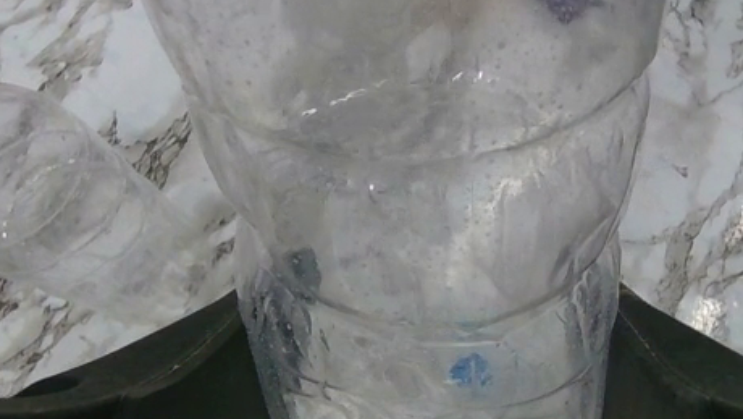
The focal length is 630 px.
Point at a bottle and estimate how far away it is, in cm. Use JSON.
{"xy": [50, 212], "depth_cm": 22.0}
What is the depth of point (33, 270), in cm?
23.6
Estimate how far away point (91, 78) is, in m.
0.403
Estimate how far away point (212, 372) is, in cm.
9.0
